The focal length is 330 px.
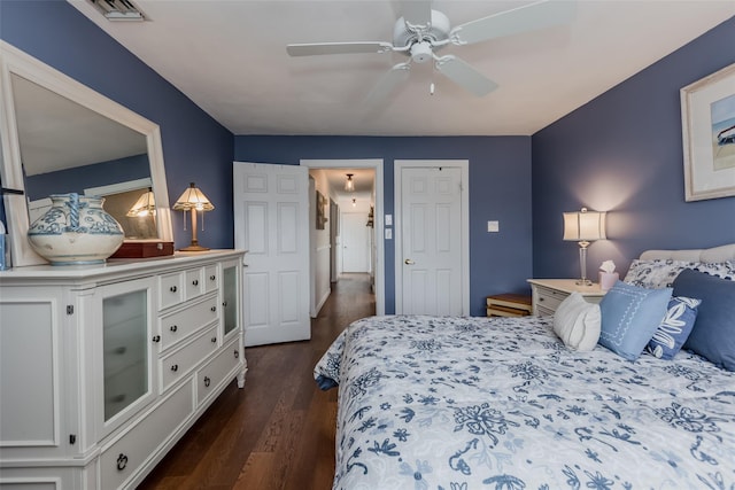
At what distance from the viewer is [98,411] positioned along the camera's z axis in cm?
125

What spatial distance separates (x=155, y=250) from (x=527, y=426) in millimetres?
1926

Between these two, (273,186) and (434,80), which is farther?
(273,186)

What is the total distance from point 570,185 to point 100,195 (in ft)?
12.2

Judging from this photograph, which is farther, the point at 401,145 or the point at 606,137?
the point at 401,145

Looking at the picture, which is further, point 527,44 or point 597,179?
point 597,179

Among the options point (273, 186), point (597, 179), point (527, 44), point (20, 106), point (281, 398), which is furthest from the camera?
point (273, 186)

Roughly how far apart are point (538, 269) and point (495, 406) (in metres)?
3.24

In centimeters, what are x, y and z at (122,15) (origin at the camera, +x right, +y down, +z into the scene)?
(-130, -122, 177)

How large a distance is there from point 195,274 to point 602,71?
311 cm

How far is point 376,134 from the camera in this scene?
3838 mm

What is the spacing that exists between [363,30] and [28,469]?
2460 mm

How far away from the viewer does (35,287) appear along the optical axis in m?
1.16

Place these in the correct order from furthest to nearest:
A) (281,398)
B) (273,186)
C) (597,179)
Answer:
(273,186), (597,179), (281,398)

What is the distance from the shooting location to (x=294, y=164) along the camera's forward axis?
3.86 m

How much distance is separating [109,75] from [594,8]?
2720 millimetres

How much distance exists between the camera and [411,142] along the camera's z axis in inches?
154

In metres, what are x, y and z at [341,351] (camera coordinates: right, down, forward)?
(-0.16, 0.65, 2.04)

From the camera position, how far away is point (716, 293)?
1.41 m

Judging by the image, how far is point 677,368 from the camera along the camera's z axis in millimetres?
1283

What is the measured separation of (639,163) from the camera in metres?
2.45

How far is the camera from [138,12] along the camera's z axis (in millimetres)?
1755

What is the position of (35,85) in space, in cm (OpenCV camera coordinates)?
(-149, -71, 149)
